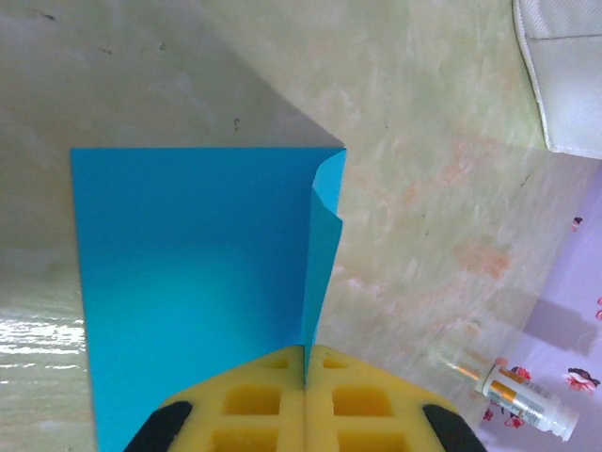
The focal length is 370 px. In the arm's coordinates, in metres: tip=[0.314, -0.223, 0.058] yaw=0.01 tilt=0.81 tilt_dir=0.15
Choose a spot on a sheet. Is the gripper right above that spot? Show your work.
Sheet: at (188, 273)
Going straight down, the gripper lands at: (216, 281)
Error right in the image ≈ -0.009 m
Error up in the image ≈ 0.006 m
Image right, in the arm's axes = (cos(yaw), sin(yaw)) = (cos(0.01), sin(0.01)) = (1.000, 0.010)
Image up, in the arm's axes = (-sin(yaw), cos(yaw)) = (-0.010, 1.000)
Move = error right × image right + error up × image up = -0.009 × (1.000, 0.010) + 0.006 × (-0.010, 1.000) = (-0.009, 0.006) m
Target = tip + move = (0.314, -0.223) + (-0.009, 0.006) = (0.305, -0.217) m
Distance to move = √((-0.009)² + 0.006²) = 0.011 m
Lined up (within 0.02 m)? 0.011 < 0.02, so yes
